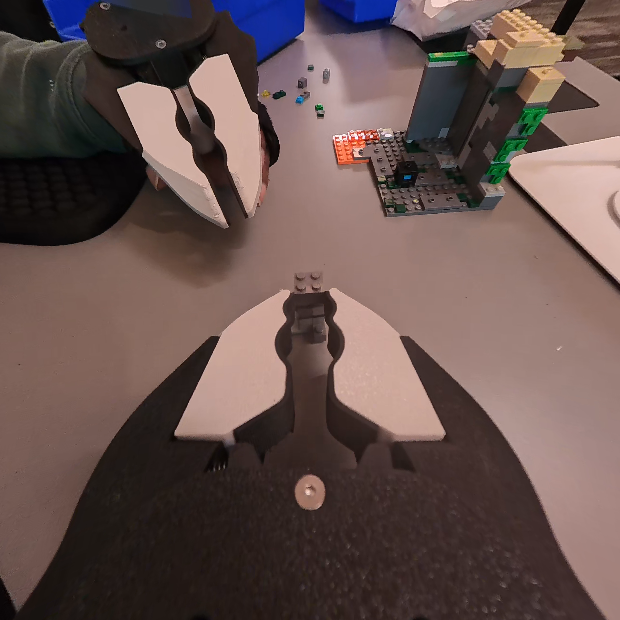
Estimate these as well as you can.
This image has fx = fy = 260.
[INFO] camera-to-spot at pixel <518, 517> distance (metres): 0.049
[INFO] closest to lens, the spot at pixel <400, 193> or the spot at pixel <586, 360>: spot at pixel <586, 360>
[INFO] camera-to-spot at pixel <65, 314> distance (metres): 0.191
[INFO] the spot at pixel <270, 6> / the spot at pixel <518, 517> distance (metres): 0.548
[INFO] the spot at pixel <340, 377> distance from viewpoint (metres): 0.078
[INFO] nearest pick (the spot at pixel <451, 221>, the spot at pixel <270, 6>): spot at pixel <451, 221>
